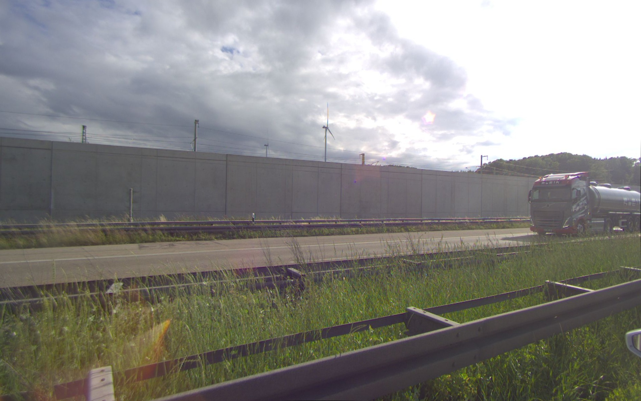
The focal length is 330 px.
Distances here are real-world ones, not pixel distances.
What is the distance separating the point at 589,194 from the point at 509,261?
879 inches

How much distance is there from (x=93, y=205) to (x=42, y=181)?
8.99 feet

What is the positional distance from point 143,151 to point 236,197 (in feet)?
22.0

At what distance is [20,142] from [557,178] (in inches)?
1278

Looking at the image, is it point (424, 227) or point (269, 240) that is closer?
point (269, 240)

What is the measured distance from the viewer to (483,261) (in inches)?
211

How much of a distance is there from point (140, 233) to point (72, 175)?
7598 millimetres

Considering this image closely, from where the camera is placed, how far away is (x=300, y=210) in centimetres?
2711

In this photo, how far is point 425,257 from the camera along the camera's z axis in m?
5.48

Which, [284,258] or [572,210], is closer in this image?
[284,258]

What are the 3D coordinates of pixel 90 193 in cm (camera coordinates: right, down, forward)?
(-1407, -55, 1993)

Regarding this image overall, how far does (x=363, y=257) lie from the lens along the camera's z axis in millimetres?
9881

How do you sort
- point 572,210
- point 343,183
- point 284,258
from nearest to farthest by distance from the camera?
1. point 284,258
2. point 572,210
3. point 343,183

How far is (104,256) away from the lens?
393 inches

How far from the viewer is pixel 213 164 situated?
23.5 m

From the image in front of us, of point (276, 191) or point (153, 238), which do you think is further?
point (276, 191)

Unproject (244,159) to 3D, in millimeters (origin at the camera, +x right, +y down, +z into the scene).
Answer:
(-5931, -3160, 24718)

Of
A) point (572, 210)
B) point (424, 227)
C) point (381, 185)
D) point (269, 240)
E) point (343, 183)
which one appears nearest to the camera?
point (269, 240)

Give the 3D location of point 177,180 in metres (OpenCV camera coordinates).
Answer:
(-9.88, -1.46, 22.34)

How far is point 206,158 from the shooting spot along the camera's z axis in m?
23.3

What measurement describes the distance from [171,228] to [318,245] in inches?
329

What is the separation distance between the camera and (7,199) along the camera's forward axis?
18.0 m

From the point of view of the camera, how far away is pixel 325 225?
21.3 meters
